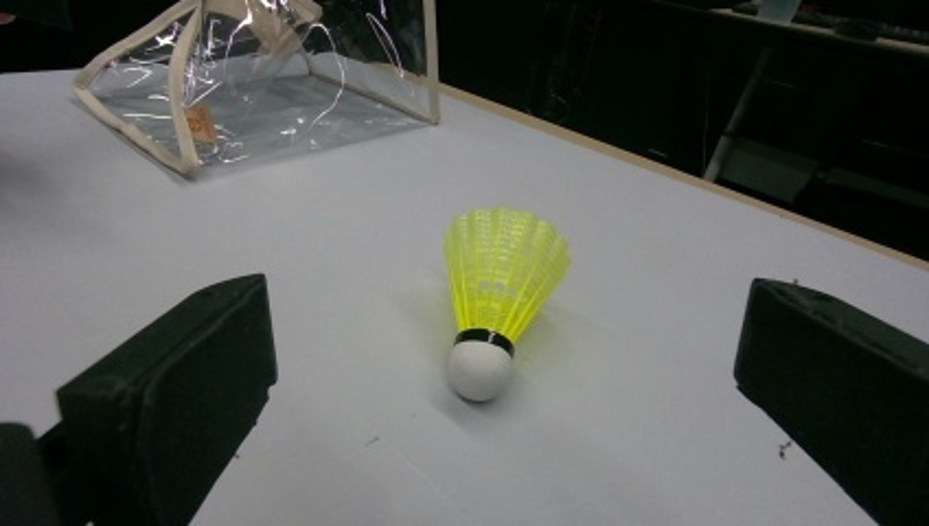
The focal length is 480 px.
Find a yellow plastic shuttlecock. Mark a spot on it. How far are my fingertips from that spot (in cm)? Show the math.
Where the fingertips would meet: pixel (501, 290), depth ~ 11.2 cm
Yellow plastic shuttlecock: pixel (507, 259), depth ~ 21.4 cm
Forward = object depth - fingertip depth = 21.4 - 11.2 = 10.2 cm
Right of the fingertips ~ 1.1 cm
Down from the fingertips ~ -0.8 cm
Total distance = sqrt(forward**2 + right**2 + down**2) = sqrt(10.2**2 + 1.1**2 + (-0.8)**2) = 10.3 cm
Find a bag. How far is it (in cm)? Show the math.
Pixel: (253, 75)
Edge pixels: (75, 87), (437, 87)
Apparent span = 437 - 75 = 362 px
Actual span ~ 31.6 cm
Depth = focal length * actual span / apparent span = 480 * 31.6 / 362 = 41.9 cm
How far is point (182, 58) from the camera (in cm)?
35.4
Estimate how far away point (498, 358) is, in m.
0.192
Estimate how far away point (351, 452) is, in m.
0.177
